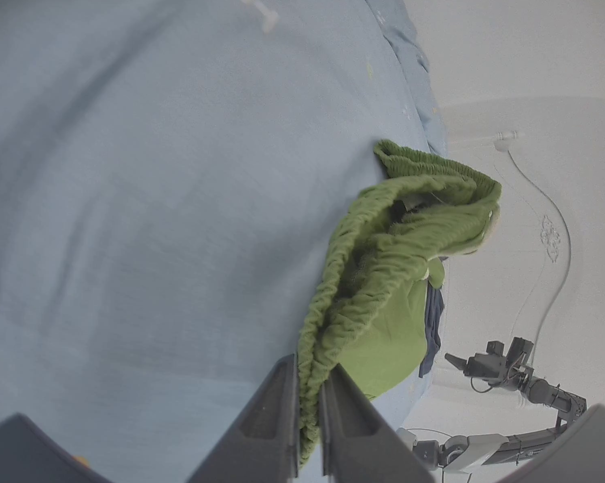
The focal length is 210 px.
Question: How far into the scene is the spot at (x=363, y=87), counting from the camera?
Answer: Maybe 21.3 centimetres.

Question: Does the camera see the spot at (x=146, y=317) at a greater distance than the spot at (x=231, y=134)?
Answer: nope

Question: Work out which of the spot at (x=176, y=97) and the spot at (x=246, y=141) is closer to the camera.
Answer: The spot at (x=176, y=97), it seems.

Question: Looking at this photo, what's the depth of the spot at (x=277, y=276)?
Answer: The depth is 10.7 centimetres.

